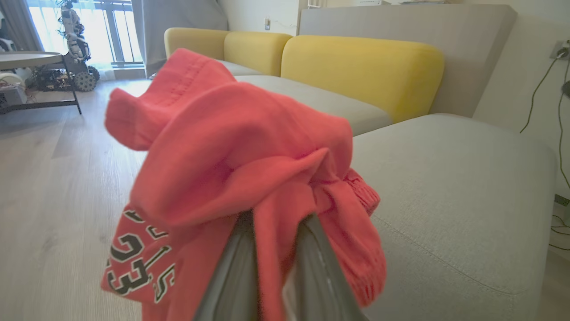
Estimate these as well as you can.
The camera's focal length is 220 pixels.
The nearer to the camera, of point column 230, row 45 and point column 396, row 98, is point column 396, row 98.
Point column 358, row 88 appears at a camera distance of 1.25 m.
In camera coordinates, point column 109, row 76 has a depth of 2.69 m.
